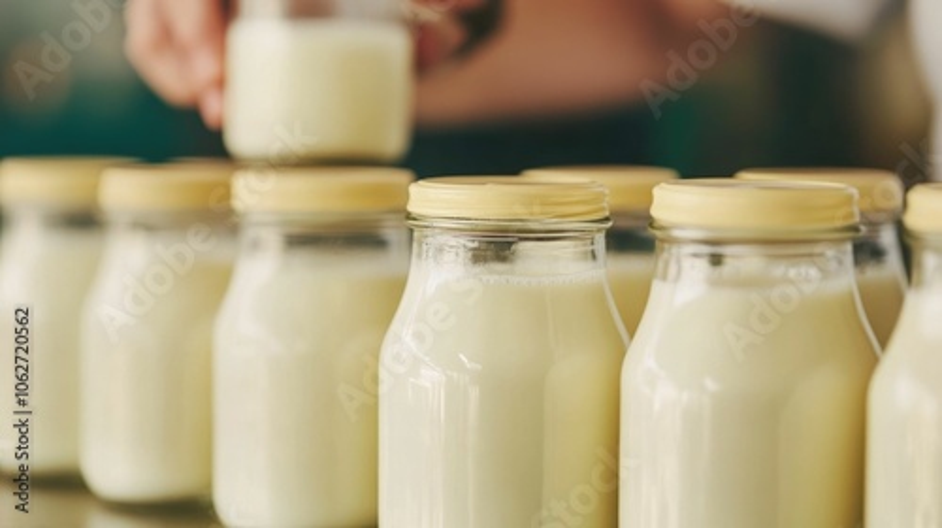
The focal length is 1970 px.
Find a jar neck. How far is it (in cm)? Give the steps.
Location: (754, 263)
Opposite edges: (658, 263), (852, 263)
Apparent size = 852 - 658 = 194 px
Real size ≈ 5.4 cm
Depth = focal length × real size / apparent size = 1970 × 5.4 / 194 = 54.8 cm
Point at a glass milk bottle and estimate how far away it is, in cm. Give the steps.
Location: (153, 334)
Opposite edges: (138, 500), (172, 165)
Apparent size = √((172 - 138)² + (500 - 165)²) = 337 px
Real size ≈ 12.0 cm
Depth = focal length × real size / apparent size = 1970 × 12.0 / 337 = 70.1 cm
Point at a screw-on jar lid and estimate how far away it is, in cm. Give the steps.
Location: (754, 206)
Opposite edges: (652, 206), (856, 208)
Apparent size = √((856 - 652)² + (208 - 206)²) = 204 px
Real size ≈ 5.6 cm
Depth = focal length × real size / apparent size = 1970 × 5.6 / 204 = 54.1 cm
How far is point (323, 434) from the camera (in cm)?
64.1
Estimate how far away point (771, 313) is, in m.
0.543
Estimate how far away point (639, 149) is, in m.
0.789
